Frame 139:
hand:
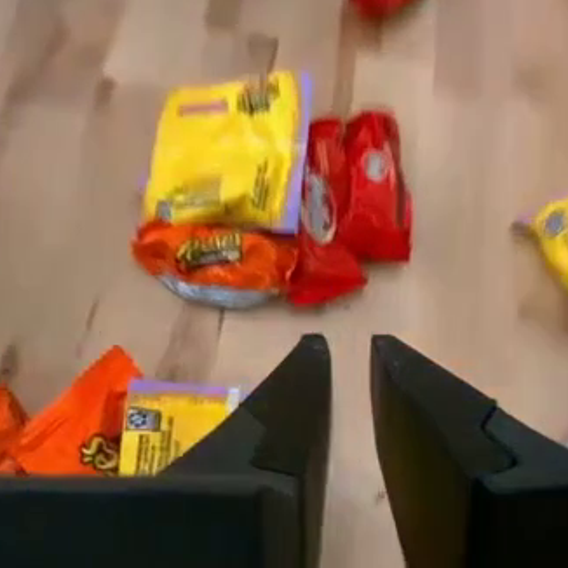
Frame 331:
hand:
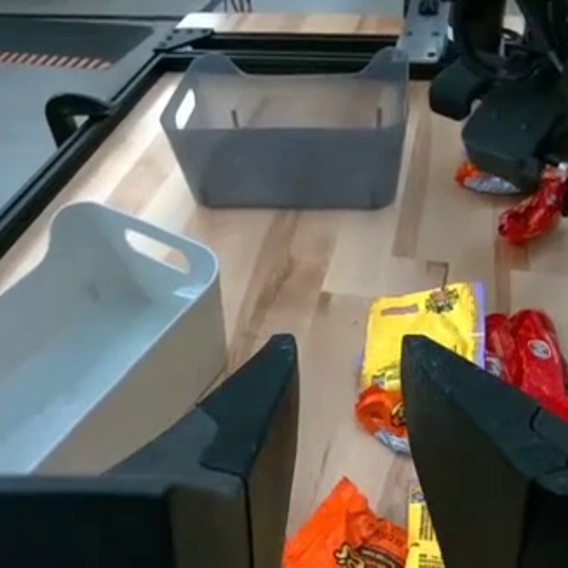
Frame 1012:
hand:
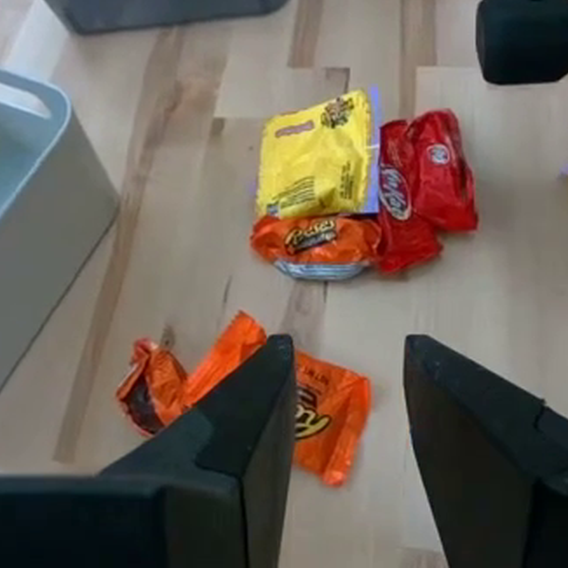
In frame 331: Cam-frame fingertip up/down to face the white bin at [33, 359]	Down
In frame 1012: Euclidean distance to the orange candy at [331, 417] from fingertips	7 inches
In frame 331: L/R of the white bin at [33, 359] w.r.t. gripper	Left
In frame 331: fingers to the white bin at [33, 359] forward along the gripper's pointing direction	10 inches
